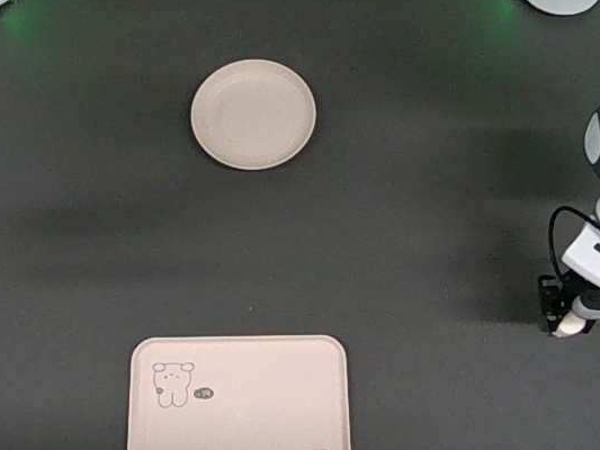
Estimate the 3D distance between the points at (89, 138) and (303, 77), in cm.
35.9
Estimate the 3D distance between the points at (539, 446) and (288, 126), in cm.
59.0
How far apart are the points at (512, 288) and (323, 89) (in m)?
0.43
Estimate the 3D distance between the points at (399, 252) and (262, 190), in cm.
22.8
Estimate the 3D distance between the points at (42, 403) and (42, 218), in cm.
28.4
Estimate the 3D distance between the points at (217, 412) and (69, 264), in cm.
31.6
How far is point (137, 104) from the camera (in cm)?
120.2
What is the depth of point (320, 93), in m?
1.19
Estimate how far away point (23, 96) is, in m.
1.22
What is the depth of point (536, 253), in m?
1.08
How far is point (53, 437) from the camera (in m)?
1.02
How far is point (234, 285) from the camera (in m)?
1.09
